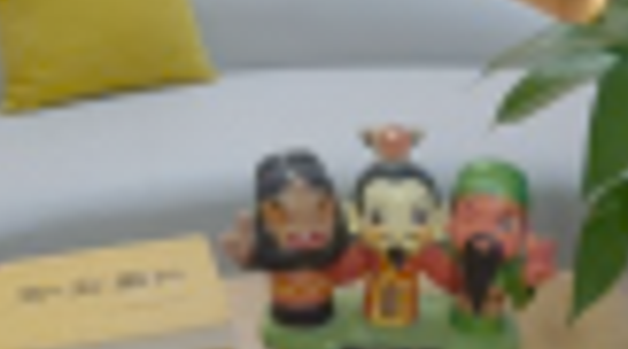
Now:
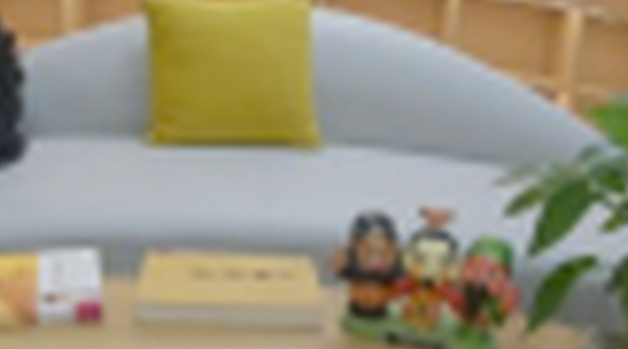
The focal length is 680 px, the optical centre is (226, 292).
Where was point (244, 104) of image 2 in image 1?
[112, 44]
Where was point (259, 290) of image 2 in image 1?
[125, 309]
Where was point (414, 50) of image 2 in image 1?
out of view
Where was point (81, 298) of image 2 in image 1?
out of view
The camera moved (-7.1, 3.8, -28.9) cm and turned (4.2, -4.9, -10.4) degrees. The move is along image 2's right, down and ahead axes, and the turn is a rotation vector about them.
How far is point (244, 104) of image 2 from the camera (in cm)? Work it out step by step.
Match in image 1: (112, 44)
Lens distortion: too large to triangulate
Estimated depth ≈ 153.2 cm
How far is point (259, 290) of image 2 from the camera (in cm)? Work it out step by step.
Match in image 1: (125, 309)
Lens distortion: small
Corrected for the turn = (125, 309) rotated by (-4.2, 4.9, 10.4) degrees = (177, 345)
Parallax in x = 177 - 259 = -82 px
Pixels from centre = 177 - 226 = -49 px
Depth = (focal length · move right - pixels from centre · move ahead) / parallax = (680 · (-7.1) - (-49) · (-28.9)) / (-82) = (-4828 - 1416.1) / (-82) = -6244.1 / (-82) = 76.1 cm
